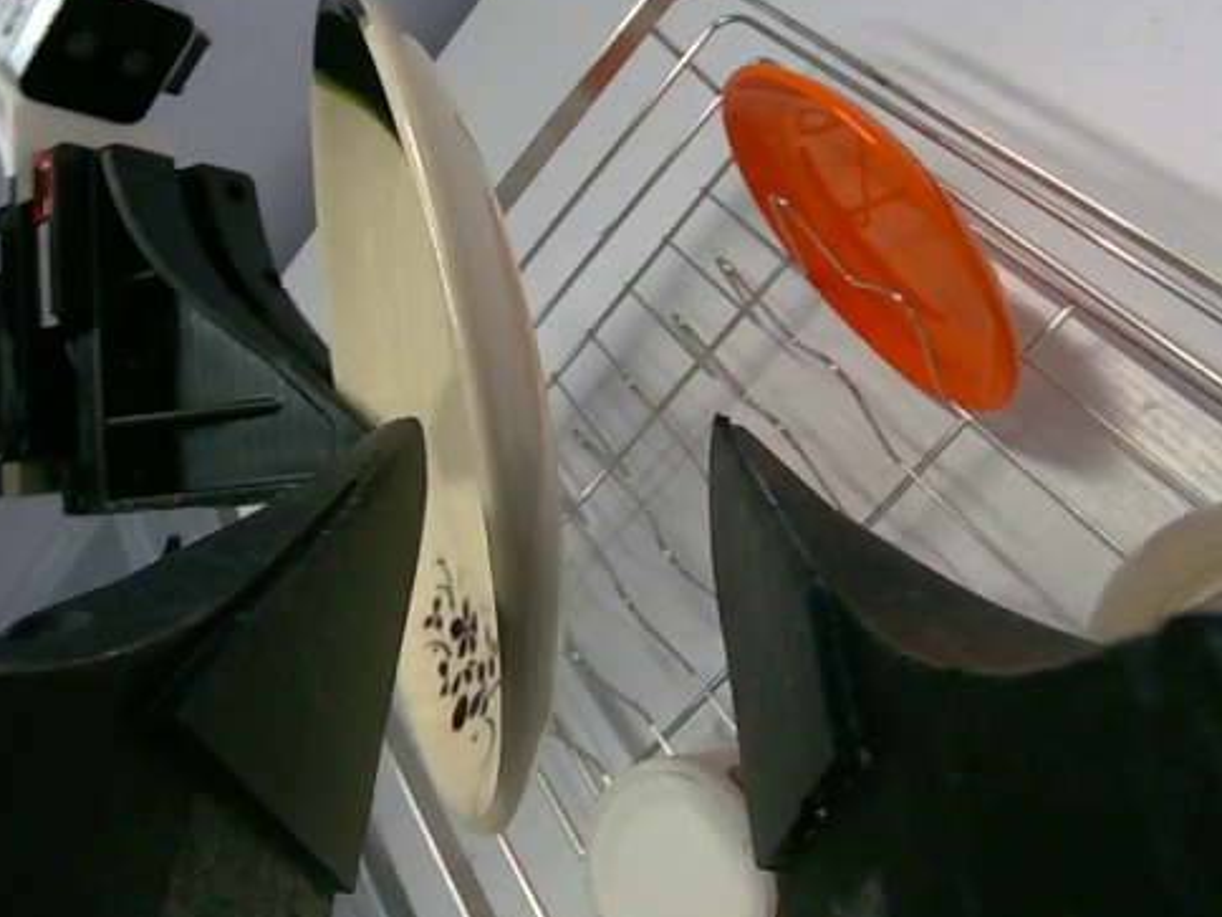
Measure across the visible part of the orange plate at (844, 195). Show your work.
Actual size ≈ 14.2 cm
Opposite edges: (749, 66), (1001, 404)
Size in the image = √((1001 − 749)² + (404 − 66)²) = 422 px
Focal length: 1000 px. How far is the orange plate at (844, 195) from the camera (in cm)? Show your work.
Distance = focal length × actual size ÷ size in the image = 1000 × 14.2 ÷ 422 = 33.6 cm
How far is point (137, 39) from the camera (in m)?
0.29
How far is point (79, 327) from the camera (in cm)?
26.1
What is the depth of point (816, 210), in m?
0.36
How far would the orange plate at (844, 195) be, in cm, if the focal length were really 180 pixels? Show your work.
Distance = focal length × actual size ÷ size in the image = 180 × 14.2 ÷ 422 = 6.1 cm
